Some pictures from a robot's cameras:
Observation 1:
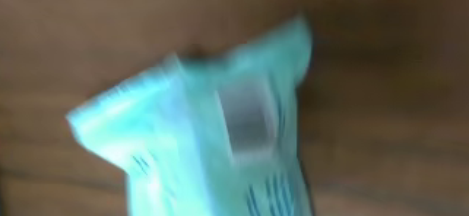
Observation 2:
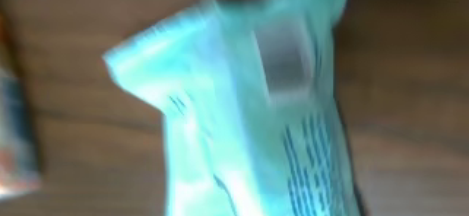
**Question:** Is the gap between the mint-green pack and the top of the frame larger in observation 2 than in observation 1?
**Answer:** No.

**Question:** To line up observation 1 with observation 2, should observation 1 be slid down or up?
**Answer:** Up.

